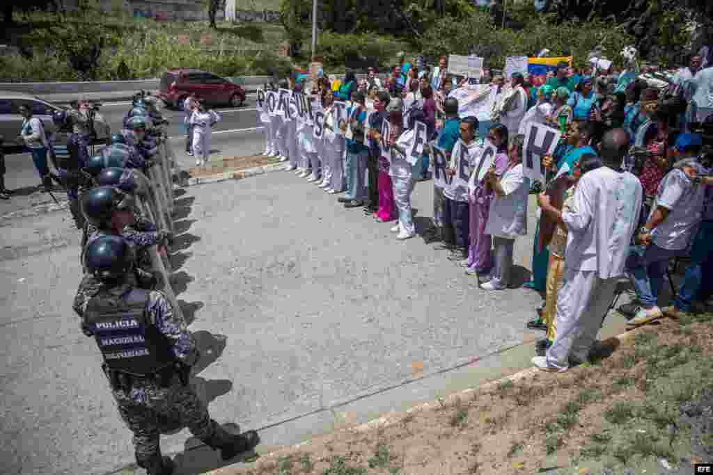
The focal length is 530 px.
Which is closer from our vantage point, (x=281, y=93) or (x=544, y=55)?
(x=281, y=93)

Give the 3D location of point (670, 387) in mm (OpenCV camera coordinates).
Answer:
(2352, 1123, 3943)

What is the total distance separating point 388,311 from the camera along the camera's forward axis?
6355 millimetres

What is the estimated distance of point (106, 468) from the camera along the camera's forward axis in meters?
4.32

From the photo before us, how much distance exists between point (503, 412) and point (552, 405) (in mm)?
384

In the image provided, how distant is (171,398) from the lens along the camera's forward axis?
3.74 meters

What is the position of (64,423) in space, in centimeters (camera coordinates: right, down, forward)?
(-268, 171, 482)

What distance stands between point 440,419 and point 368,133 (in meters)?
5.58

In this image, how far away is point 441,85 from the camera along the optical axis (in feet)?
46.9

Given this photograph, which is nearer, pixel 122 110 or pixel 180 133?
pixel 180 133

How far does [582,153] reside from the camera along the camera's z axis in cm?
529

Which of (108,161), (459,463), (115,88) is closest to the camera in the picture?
(459,463)

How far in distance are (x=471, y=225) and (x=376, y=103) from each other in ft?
9.32

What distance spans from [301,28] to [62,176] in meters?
30.3

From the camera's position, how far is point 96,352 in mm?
5895

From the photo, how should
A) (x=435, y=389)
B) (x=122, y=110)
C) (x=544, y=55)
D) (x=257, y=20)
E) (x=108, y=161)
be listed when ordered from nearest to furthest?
(x=435, y=389) → (x=108, y=161) → (x=544, y=55) → (x=122, y=110) → (x=257, y=20)

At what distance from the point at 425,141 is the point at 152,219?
399cm

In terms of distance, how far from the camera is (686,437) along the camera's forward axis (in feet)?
11.0

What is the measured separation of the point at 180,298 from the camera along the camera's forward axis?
691 cm

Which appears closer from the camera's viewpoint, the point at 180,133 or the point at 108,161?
the point at 108,161

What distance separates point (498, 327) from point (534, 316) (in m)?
0.53

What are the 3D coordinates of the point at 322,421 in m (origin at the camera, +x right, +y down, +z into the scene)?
(-0.30, 1.63, 4.67)

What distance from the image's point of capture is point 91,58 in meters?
26.2
